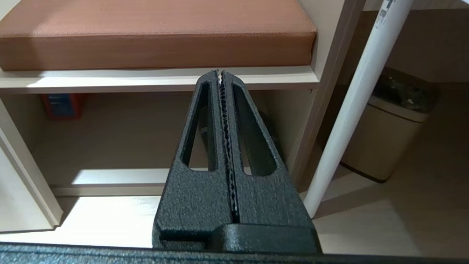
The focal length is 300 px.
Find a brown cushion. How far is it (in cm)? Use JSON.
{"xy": [156, 11], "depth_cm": 66.9}
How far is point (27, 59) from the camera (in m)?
0.645
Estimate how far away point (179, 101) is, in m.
1.109
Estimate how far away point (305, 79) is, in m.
0.624
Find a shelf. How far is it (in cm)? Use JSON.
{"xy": [151, 79], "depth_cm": 63.4}
